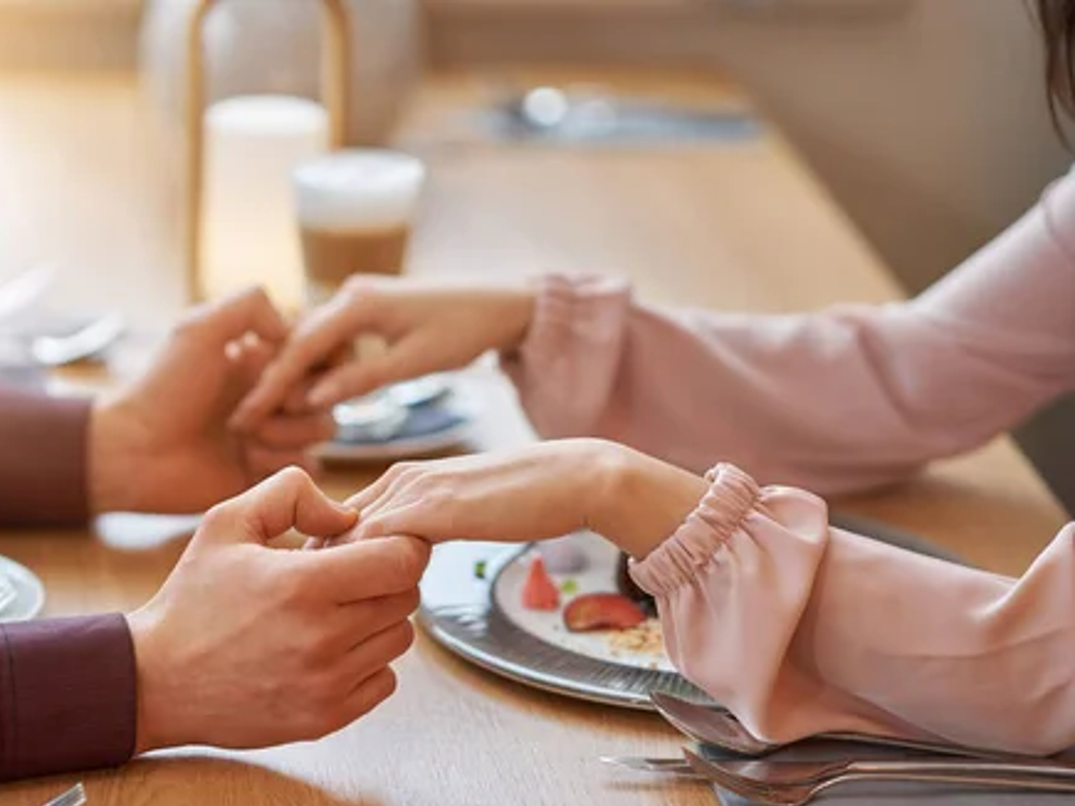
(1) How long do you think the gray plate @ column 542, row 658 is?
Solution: ~0.8 feet
